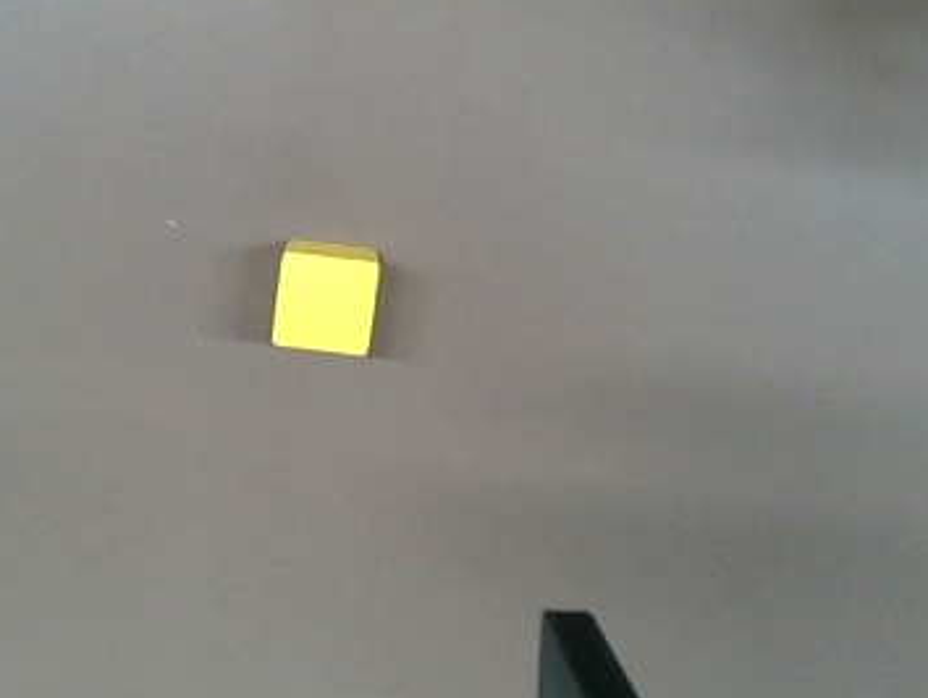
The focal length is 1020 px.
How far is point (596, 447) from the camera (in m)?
0.575
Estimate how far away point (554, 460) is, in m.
0.577
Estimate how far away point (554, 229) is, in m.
0.557
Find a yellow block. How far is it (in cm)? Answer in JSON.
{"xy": [326, 282], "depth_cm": 51.4}
